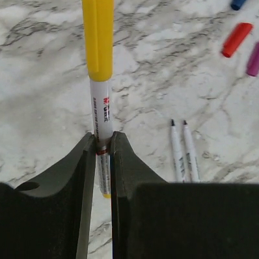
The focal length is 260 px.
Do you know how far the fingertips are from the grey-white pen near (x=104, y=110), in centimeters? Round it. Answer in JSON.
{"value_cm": 3}

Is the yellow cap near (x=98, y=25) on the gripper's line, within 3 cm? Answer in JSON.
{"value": false}

